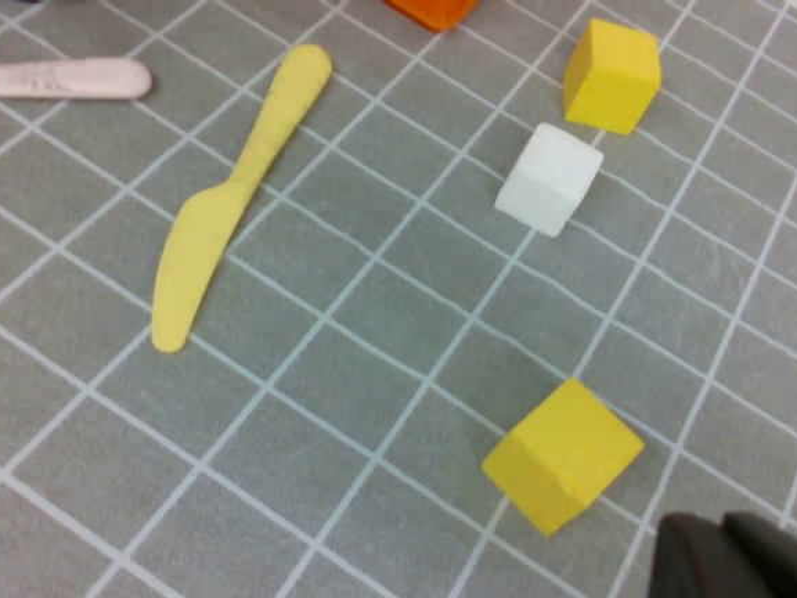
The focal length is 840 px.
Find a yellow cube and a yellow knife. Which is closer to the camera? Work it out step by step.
Yellow cube: pixel (562, 456), depth: about 27.9 cm
Yellow knife: pixel (238, 193), depth: about 34.5 cm
Depths: 27.9 < 34.5
Closer to the camera: yellow cube
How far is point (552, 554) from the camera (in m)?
0.30
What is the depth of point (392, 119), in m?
0.39
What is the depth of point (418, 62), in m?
0.42
